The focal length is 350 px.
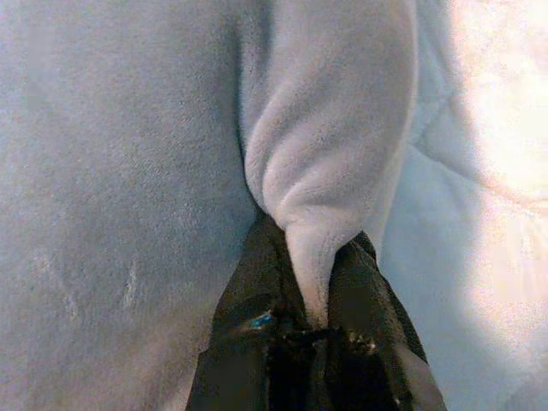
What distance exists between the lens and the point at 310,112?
8.0 centimetres

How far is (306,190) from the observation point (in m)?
0.077

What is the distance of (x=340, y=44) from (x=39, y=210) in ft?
0.255

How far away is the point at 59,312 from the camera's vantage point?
75 mm

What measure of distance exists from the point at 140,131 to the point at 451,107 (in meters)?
0.152

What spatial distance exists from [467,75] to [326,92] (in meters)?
0.134

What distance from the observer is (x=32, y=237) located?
7.6 cm

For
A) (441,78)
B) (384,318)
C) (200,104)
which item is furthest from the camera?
(441,78)

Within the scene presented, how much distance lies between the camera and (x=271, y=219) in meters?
0.081

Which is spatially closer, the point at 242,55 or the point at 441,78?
the point at 242,55

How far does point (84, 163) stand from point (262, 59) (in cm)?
4.9

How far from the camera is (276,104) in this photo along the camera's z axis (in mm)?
81

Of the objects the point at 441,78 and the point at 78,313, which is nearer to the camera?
the point at 78,313

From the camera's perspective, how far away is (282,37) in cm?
8.2

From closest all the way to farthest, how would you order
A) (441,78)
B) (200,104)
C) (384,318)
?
(384,318) < (200,104) < (441,78)

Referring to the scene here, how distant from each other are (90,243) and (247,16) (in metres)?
0.064

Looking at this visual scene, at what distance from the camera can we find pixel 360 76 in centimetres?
8.1

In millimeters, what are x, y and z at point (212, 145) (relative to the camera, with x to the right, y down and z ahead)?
(-15, -14, 85)

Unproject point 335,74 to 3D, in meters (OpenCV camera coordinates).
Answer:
(0.014, -0.030, 0.080)

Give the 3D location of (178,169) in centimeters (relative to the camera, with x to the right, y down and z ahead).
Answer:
(-2.2, -0.8, 8.2)

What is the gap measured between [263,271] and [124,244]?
3.4 centimetres

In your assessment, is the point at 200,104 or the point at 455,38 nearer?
the point at 200,104

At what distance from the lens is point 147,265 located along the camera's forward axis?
0.265 ft
